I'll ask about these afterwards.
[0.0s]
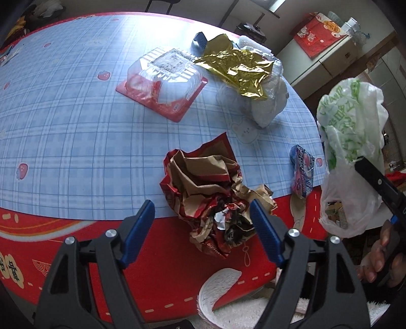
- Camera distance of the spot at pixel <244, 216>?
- Approximately 6.5 in.
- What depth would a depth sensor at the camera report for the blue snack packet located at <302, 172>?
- Approximately 11.2 in.
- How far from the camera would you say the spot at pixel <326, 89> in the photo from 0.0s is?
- Approximately 54.3 in.
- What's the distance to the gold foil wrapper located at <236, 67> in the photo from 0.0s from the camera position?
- Approximately 9.6 in.
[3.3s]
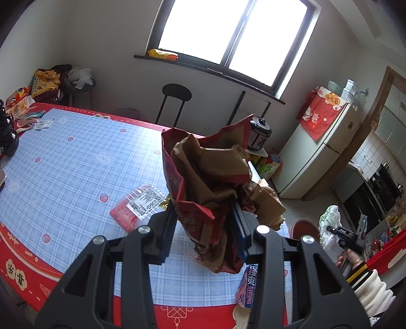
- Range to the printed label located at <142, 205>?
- Approximately 12.8 in.
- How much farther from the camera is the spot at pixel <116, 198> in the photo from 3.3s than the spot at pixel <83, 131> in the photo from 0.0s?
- 7.6 in.
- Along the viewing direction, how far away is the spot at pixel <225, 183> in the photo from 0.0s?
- Approximately 6.7 in.
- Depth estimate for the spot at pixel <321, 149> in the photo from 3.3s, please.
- Approximately 48.7 in.
